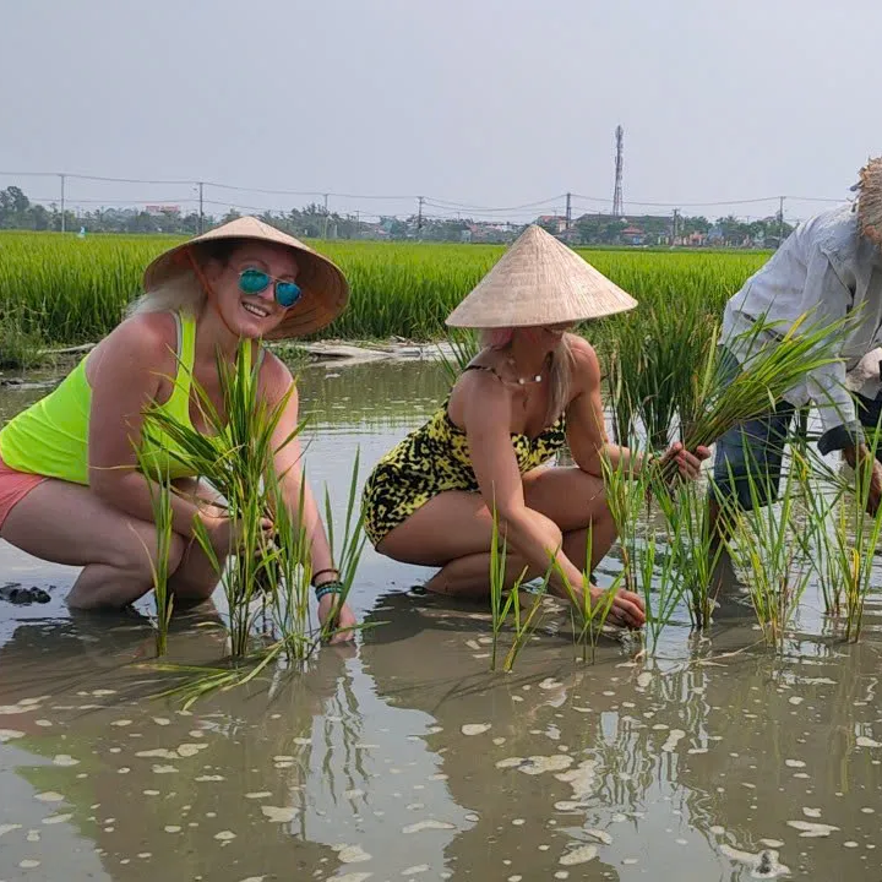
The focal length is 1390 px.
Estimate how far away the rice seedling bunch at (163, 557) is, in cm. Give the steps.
Endpoints: (163, 480), (161, 656)
Real size ~ 36.2 cm
Apparent size = sqrt((163 - 161)**2 + (656 - 480)**2) = 176 px
Distance from the camera = focal length * real size / apparent size = 1390 * 36.2 / 176 = 285.9 cm
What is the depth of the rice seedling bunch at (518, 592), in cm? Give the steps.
Endpoints: (498, 522), (498, 671)
Real size ~ 31.7 cm
Apparent size = 671 - 522 = 149 px
Distance from the camera = focal length * real size / apparent size = 1390 * 31.7 / 149 = 295.7 cm
